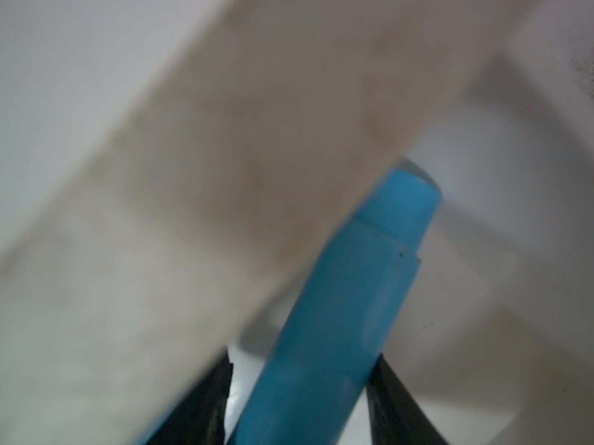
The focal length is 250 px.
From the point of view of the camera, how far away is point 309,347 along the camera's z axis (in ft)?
0.268

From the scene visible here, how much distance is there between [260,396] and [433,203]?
0.298 ft

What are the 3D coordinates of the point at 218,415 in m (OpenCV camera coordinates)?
(-0.021, 0.048, 0.067)

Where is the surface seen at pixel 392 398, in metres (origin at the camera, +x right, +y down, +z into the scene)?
(0.027, 0.047, 0.072)

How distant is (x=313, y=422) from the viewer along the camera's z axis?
80 millimetres

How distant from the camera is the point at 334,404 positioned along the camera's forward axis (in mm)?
81

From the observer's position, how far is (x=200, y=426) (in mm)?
64

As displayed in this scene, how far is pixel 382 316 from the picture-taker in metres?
0.083

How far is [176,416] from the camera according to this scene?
64 mm

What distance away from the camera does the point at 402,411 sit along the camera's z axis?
0.219 feet

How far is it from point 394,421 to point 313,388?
0.025 m

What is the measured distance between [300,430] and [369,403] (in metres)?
0.025

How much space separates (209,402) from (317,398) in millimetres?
33

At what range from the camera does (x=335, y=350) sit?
0.265 ft

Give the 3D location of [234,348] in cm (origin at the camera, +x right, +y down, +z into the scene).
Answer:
(-5.4, 10.2, 21.7)

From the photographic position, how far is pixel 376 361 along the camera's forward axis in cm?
8.5
